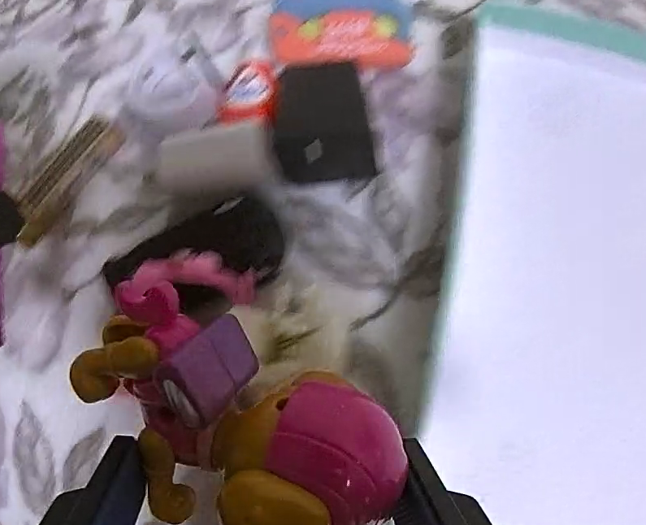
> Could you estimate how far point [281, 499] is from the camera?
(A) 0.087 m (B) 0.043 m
(A)
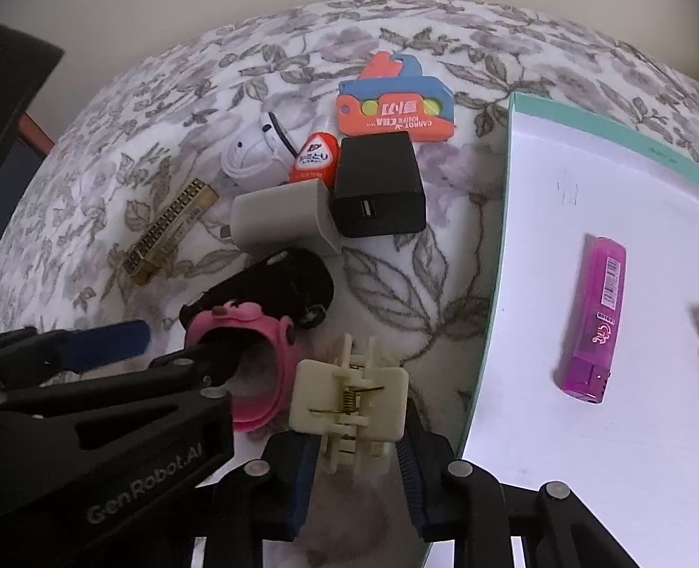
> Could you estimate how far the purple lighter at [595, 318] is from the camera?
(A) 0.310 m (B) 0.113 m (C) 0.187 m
(B)
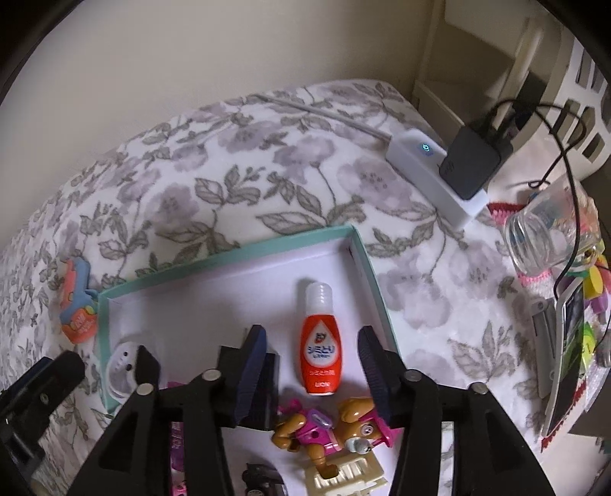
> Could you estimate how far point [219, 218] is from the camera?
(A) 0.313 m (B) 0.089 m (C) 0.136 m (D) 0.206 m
(D)
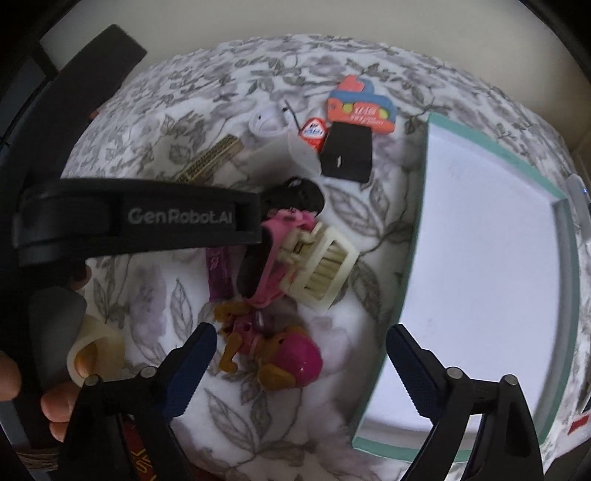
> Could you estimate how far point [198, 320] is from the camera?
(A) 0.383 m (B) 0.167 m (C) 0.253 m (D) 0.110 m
(B)
